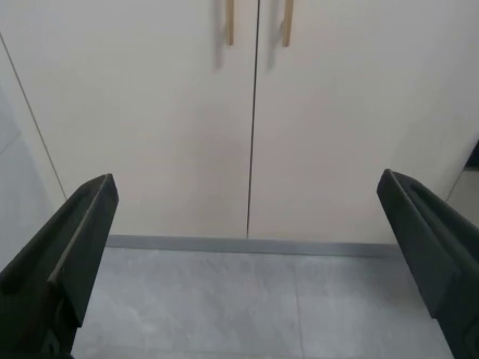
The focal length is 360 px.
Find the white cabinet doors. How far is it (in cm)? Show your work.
Position in the image: (148, 108)
Edges: (36, 119), (250, 119)
Apparent size = 250 - 36 = 214 px
True size ≈ 40.8 cm
Distance = focal length * true size / apparent size = 360 * 40.8 / 214 = 68.6 cm
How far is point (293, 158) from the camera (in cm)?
71.1
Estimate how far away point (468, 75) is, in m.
0.575
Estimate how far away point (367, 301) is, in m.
0.889
